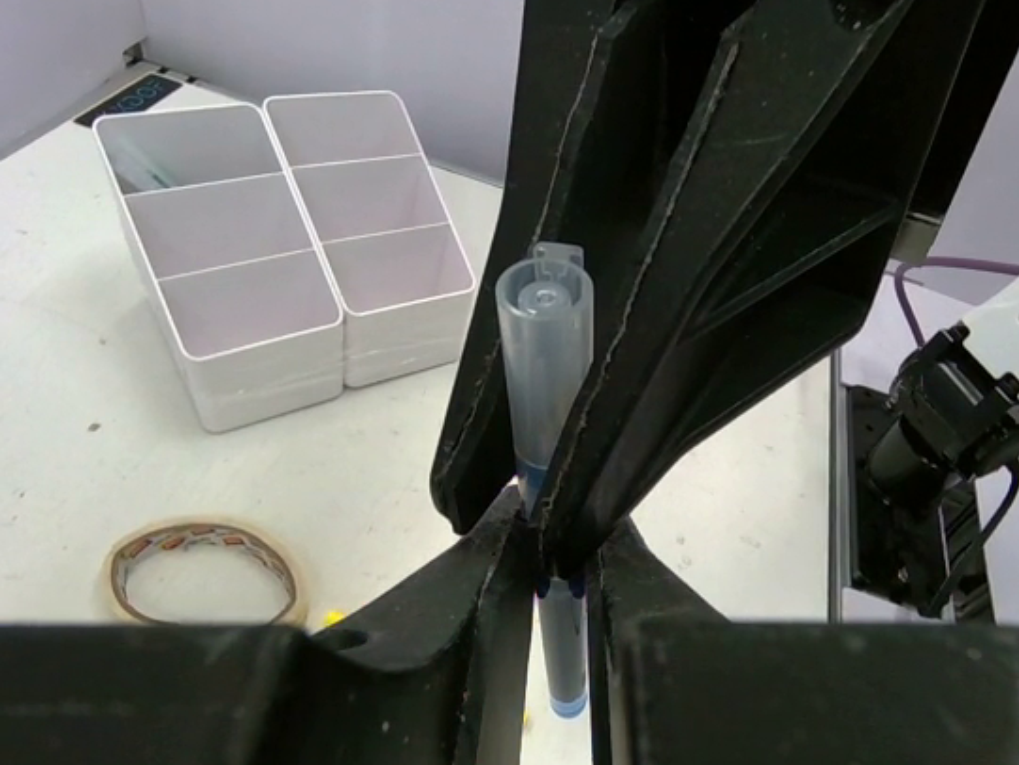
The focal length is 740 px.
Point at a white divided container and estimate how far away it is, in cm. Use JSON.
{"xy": [349, 144], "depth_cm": 51.3}
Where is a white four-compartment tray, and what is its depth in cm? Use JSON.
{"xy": [294, 242], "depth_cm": 47.6}
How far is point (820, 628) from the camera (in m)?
0.03
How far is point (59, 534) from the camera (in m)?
0.41
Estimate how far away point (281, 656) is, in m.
0.04
